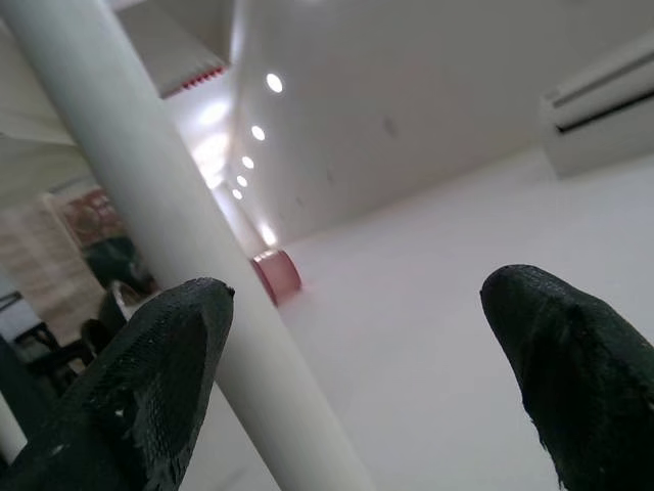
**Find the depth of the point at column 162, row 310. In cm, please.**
7.6 cm

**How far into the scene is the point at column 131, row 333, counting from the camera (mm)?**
70 mm

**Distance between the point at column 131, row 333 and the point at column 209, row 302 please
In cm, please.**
1.8 cm

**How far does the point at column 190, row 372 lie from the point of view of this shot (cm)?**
7.6 cm

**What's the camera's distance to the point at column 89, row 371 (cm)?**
6.4 cm

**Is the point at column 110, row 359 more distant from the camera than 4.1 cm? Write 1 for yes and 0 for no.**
1

